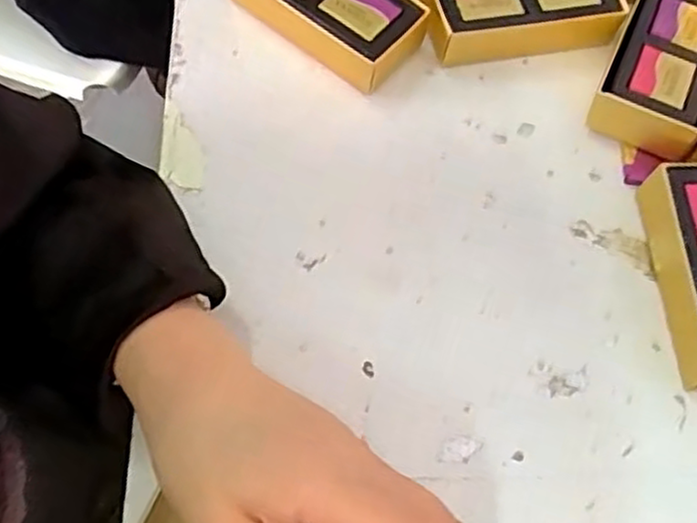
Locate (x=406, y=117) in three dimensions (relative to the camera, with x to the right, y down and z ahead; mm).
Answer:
(34, -85, 424)

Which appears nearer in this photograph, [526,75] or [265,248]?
[265,248]

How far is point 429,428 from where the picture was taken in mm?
349

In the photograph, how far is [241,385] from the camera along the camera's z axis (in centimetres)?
27.3

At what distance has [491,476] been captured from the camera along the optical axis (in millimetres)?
341

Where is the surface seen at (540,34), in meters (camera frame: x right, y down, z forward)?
(0.114, -0.136, 0.427)

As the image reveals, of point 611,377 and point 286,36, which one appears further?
point 286,36

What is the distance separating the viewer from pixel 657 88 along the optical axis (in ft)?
1.318

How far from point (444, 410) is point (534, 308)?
0.073 metres

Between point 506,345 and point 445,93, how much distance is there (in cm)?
16.0

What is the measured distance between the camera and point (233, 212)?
0.385 metres

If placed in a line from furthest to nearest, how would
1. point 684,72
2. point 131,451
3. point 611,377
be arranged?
point 684,72, point 611,377, point 131,451

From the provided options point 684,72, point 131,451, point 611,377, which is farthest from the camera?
point 684,72

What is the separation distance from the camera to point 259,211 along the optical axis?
0.386 metres

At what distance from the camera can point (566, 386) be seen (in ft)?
1.188

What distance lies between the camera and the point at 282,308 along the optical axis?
0.365m

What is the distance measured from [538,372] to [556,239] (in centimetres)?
7.7

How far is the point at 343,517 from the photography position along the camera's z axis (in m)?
0.226

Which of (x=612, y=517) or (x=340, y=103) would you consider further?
(x=340, y=103)

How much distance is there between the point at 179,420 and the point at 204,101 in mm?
217

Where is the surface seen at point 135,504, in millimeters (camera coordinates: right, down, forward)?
(-94, 106, 321)

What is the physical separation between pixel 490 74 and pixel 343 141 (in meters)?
0.107

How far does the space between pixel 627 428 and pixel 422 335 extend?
0.352 ft
